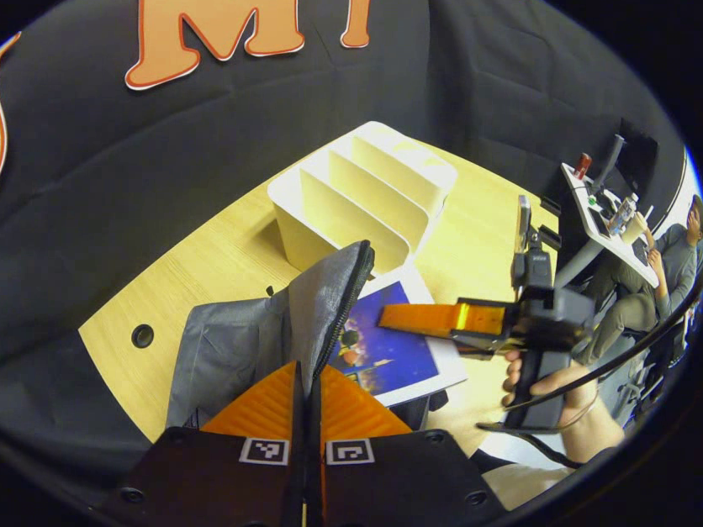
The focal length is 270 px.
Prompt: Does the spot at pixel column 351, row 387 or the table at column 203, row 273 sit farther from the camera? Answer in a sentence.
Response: For the spot at pixel column 351, row 387 versus the table at column 203, row 273, the deeper object is the table at column 203, row 273.

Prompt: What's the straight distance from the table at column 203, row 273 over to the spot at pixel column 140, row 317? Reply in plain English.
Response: Straight-line distance, the table at column 203, row 273 to the spot at pixel column 140, row 317: 7.2 inches.

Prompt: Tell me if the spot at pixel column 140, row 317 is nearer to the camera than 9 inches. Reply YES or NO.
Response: NO.

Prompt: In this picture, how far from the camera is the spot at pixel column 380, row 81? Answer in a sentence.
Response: The camera's distance to the spot at pixel column 380, row 81 comes out to 29.4 inches.

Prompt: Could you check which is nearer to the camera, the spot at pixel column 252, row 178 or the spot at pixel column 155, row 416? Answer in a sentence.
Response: Looking at the spot at pixel column 252, row 178 and the spot at pixel column 155, row 416, what sits nearer the lens is the spot at pixel column 155, row 416.

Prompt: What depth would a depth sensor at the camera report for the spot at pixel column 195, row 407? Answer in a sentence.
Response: The camera sees the spot at pixel column 195, row 407 at a depth of 12.1 inches.

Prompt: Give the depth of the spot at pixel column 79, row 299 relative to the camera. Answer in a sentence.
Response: The distance from the camera to the spot at pixel column 79, row 299 is 13.2 inches.

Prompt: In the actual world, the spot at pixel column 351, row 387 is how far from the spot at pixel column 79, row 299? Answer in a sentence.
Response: In the real scene, the spot at pixel column 351, row 387 and the spot at pixel column 79, row 299 are separated by 23.5 inches, point to point.

